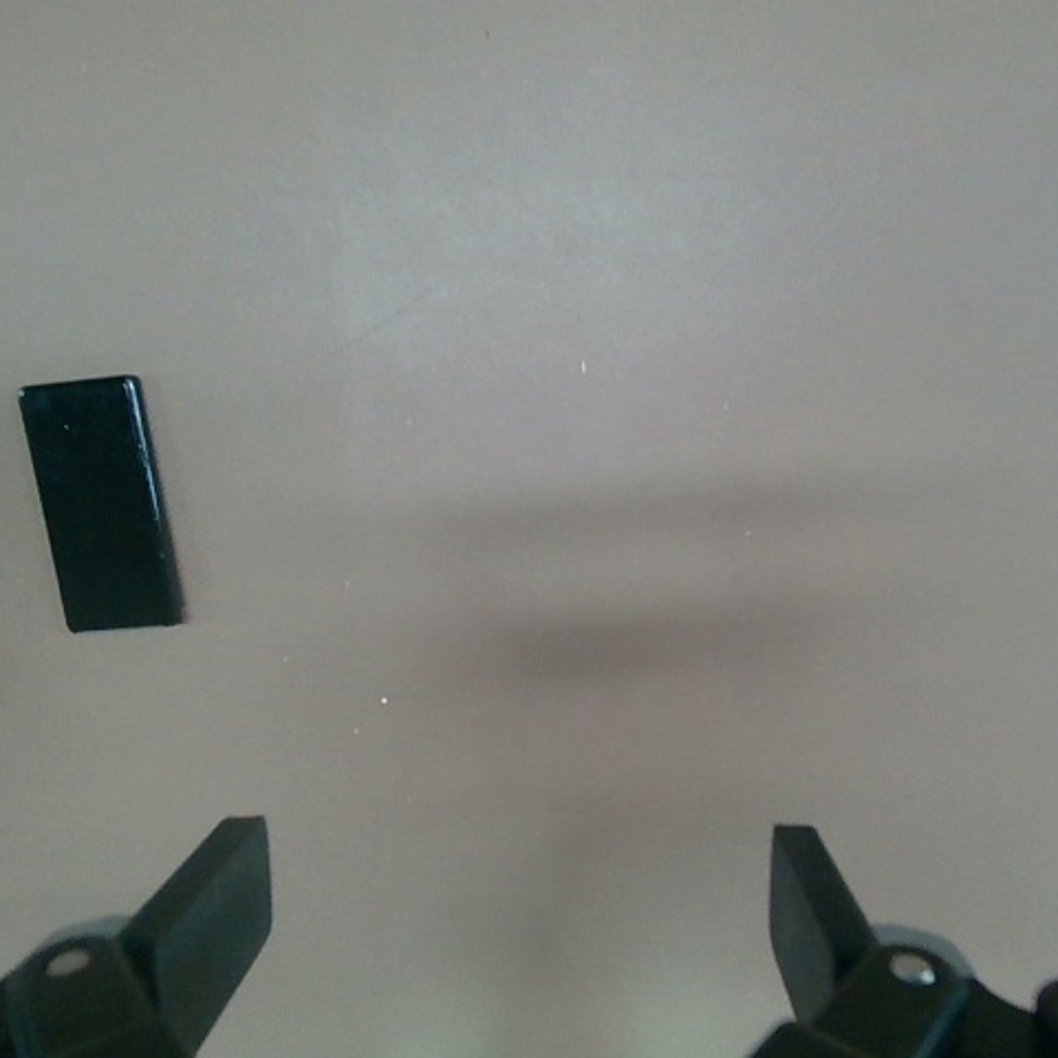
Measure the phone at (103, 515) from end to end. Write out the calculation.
Actual size ≈ 15.5 cm
Edges: (78, 381), (125, 626)
Size in the image = sqrt((125 - 78)^2 + (626 - 381)^2) = 249 px
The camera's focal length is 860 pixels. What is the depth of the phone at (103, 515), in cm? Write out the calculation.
Distance from the camera = focal length * actual size / size in the image = 860 * 15.5 / 249 = 53.5 cm
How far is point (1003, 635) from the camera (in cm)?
55.0
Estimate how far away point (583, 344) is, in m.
0.514
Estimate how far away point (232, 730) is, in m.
0.564
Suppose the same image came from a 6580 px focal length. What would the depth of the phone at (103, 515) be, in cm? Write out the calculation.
Distance from the camera = focal length * actual size / size in the image = 6580 * 15.5 / 249 = 409.6 cm
